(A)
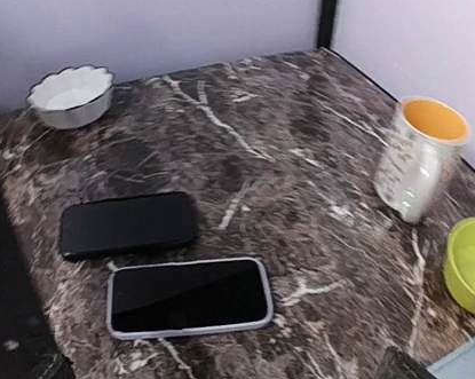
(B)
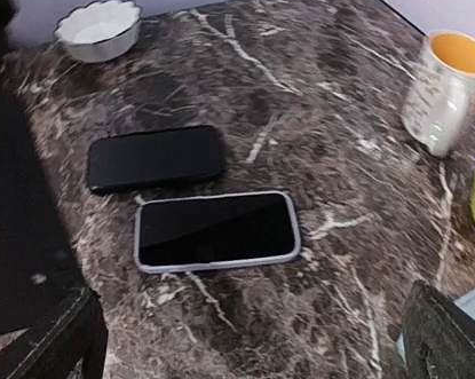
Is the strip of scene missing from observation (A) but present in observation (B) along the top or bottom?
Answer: bottom
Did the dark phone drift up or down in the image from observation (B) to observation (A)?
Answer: down
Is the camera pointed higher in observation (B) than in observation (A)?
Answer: no
